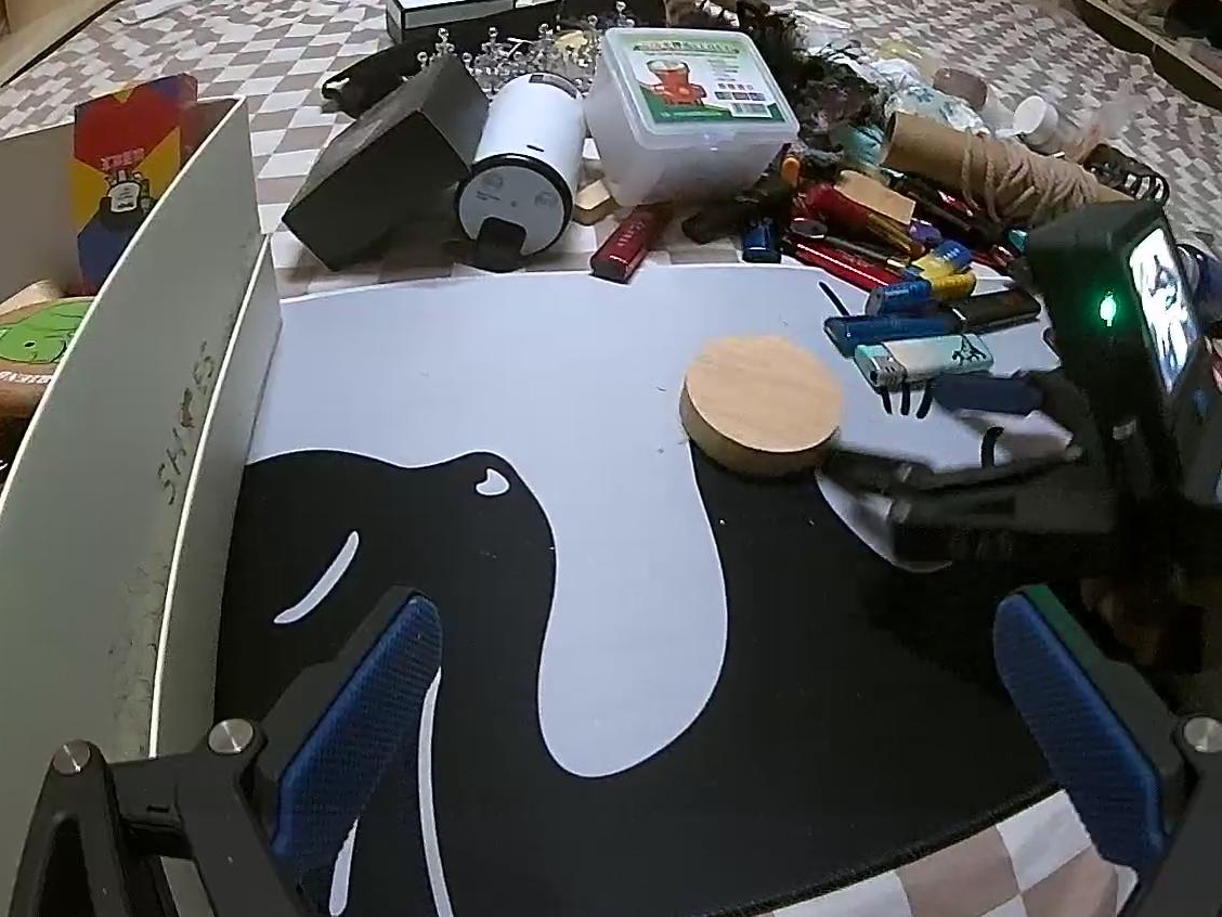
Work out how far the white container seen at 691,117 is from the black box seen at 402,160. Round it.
Approximately 15 cm
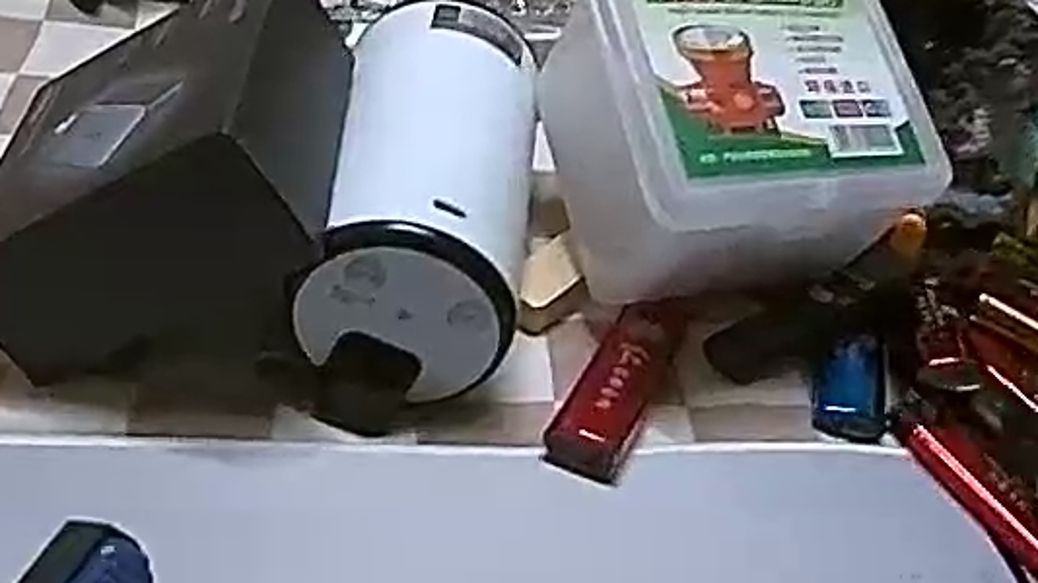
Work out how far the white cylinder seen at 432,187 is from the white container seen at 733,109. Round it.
Approximately 9 cm
